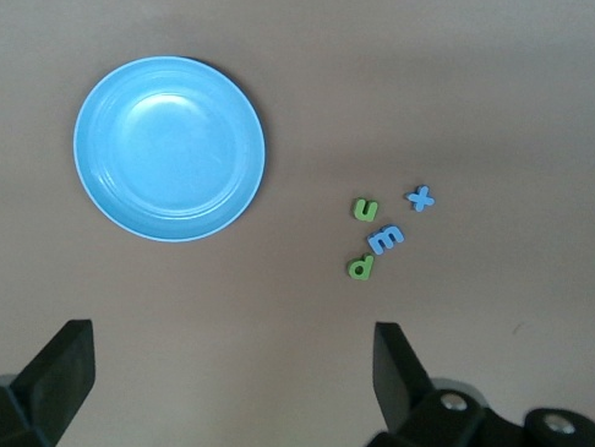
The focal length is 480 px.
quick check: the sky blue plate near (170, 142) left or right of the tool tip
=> left
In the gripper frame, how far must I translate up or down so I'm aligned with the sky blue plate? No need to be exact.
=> 6 centimetres up
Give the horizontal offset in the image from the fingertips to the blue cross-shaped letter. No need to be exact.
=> 18 centimetres to the right
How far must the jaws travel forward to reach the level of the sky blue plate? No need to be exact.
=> approx. 36 centimetres
